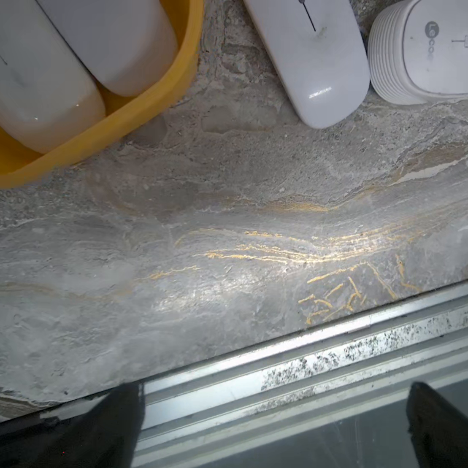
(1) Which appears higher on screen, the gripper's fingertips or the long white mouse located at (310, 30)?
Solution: the long white mouse located at (310, 30)
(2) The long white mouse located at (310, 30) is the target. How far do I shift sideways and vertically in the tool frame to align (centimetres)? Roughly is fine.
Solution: right by 2, then up by 12
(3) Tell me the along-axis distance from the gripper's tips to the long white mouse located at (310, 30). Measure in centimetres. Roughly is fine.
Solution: 15
